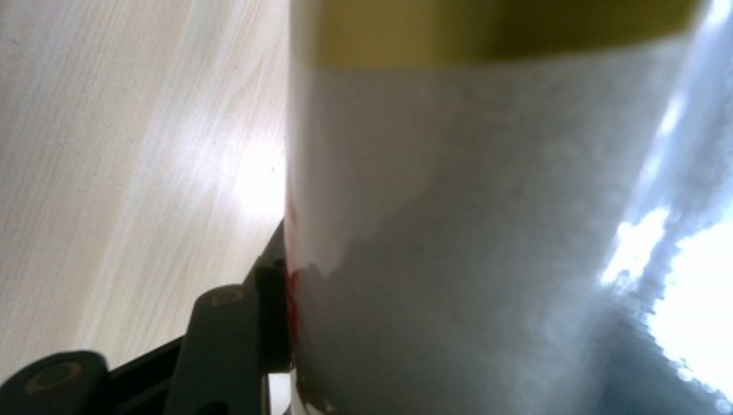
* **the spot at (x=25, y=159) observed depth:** 0.132 metres
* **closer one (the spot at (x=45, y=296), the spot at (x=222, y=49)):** the spot at (x=45, y=296)
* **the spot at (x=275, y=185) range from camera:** 0.335 metres
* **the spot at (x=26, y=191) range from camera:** 0.135 metres
